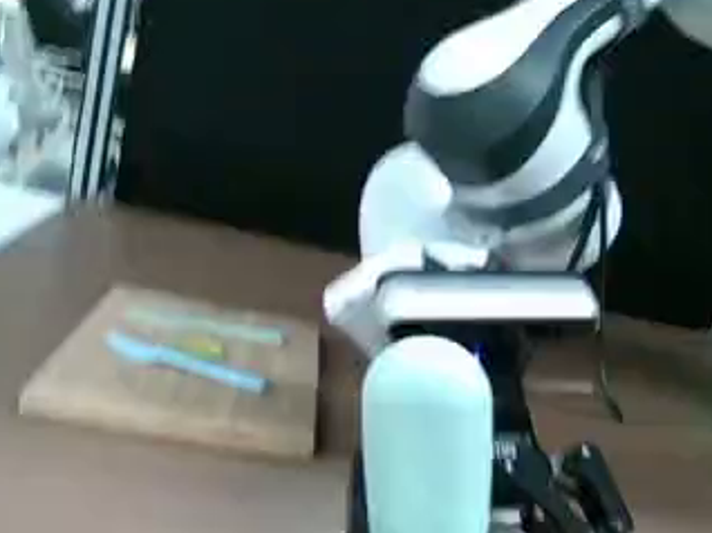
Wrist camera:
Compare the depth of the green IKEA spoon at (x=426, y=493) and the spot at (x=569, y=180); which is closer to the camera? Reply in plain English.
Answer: Between the green IKEA spoon at (x=426, y=493) and the spot at (x=569, y=180), the one closer to the camera is the green IKEA spoon at (x=426, y=493).
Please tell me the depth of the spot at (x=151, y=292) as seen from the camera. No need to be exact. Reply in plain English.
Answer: Measured from the camera, the spot at (x=151, y=292) is 108 centimeters away.
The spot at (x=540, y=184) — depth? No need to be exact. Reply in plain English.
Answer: In camera coordinates, the spot at (x=540, y=184) has a depth of 50 centimeters.
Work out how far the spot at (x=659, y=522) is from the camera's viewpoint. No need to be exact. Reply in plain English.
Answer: From the lens, the spot at (x=659, y=522) is about 76 centimeters away.
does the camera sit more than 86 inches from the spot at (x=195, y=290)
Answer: no
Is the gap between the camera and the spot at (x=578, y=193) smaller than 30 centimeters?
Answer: no
